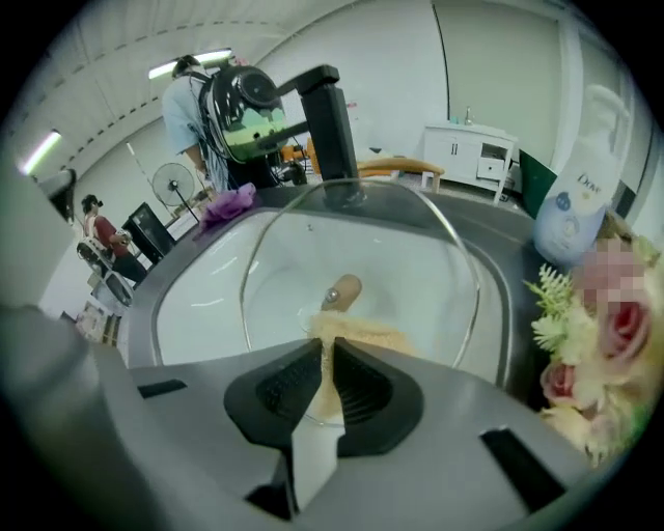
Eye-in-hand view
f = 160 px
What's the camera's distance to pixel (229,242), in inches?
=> 11.4 in
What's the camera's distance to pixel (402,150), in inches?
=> 76.8 in
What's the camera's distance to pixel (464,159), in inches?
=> 48.8 in
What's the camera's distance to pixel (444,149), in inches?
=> 51.4 in
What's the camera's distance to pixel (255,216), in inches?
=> 12.2 in
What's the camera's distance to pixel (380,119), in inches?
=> 69.5 in
